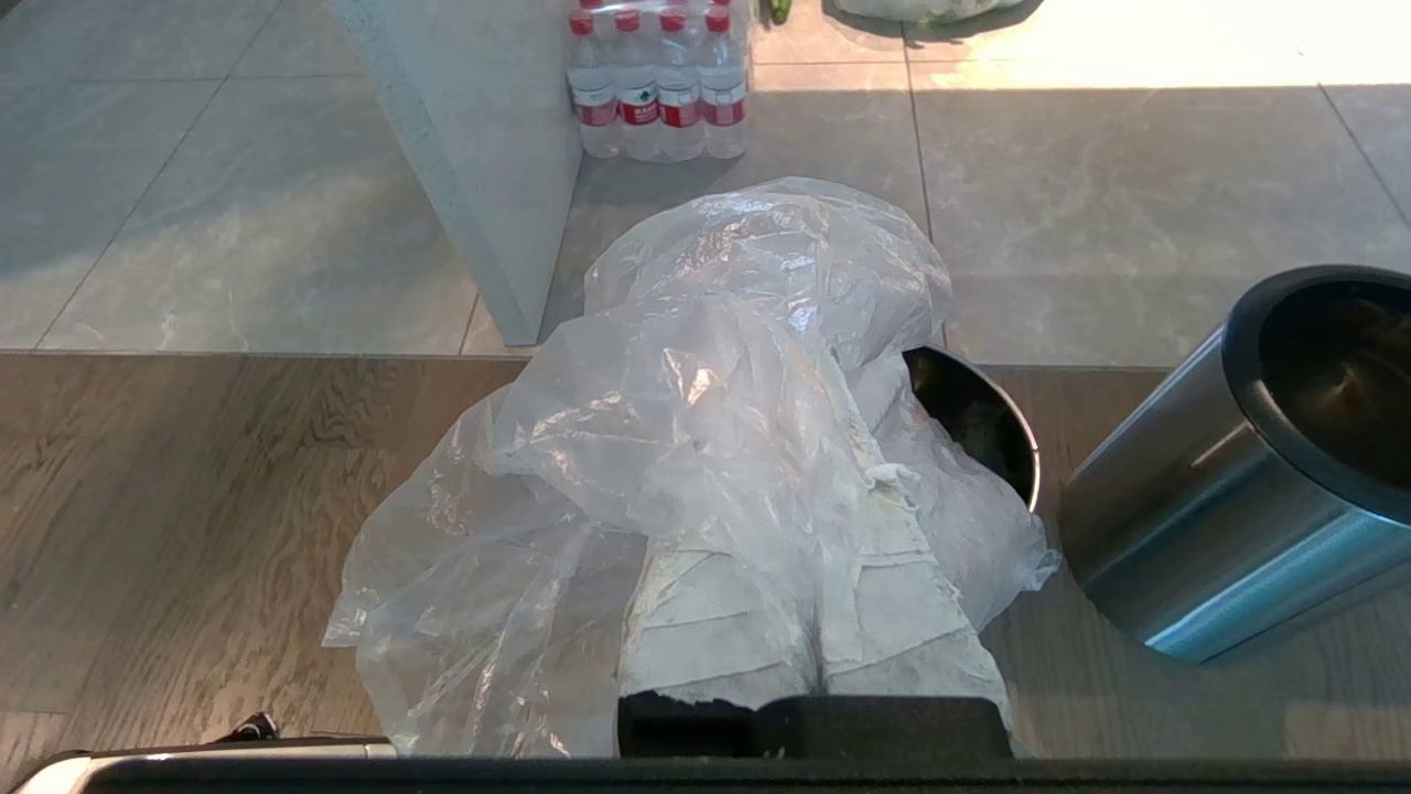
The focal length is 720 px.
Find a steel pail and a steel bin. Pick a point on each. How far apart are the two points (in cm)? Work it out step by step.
Steel pail: pixel (981, 415), depth: about 52.3 cm
Steel bin: pixel (1246, 486), depth: about 49.5 cm
Offset in the image plane: about 18.3 cm
Depth offset = 52.3 - 49.5 = 2.8 cm
Straight-line distance = sqrt(offset in the image plane^2 + depth offset^2) = sqrt(18.3^2 + 2.8^2) = 18.5 cm
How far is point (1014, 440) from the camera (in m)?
0.50
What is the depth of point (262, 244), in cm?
105.9
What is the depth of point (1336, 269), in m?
0.53
